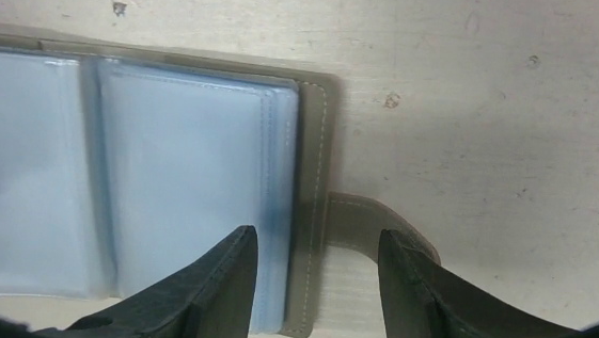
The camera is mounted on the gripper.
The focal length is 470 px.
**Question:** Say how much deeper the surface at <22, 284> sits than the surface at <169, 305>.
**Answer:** 0.101 m

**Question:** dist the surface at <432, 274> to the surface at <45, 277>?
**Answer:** 0.154 m

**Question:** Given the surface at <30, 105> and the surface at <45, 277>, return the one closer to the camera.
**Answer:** the surface at <30, 105>

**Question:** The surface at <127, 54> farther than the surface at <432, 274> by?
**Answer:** 0.063 m

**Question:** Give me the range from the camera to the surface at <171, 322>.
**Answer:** 0.073 m

